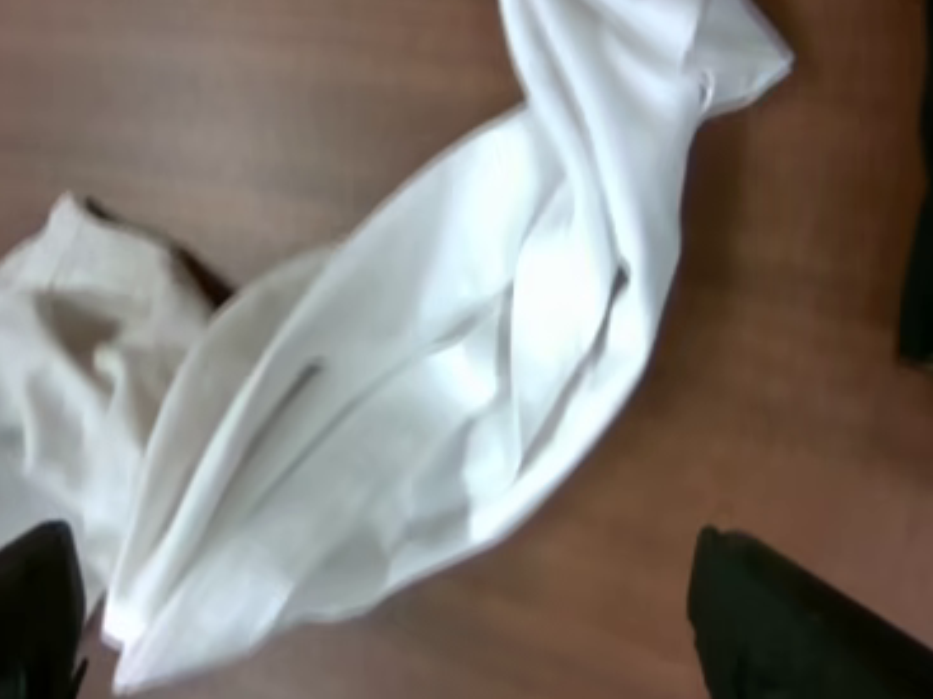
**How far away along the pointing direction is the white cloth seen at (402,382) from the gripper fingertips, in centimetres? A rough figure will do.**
20 centimeters

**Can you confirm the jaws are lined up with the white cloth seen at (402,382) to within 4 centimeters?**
no

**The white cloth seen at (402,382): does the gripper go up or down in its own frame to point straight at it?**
down

